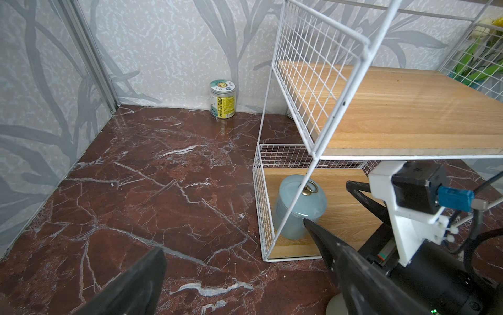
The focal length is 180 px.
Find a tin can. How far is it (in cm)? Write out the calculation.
Position in the image: (222, 88)
Edges: (210, 99), (235, 99)
Size in pixels = 235 − 210 = 25 px
Physical size ≈ 7.6 cm
Depth = focal length × physical size ÷ size in pixels = 180 × 7.6 ÷ 25 = 54.7 cm
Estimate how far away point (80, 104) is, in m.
0.466
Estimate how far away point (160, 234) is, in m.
0.319
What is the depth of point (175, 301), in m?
0.260
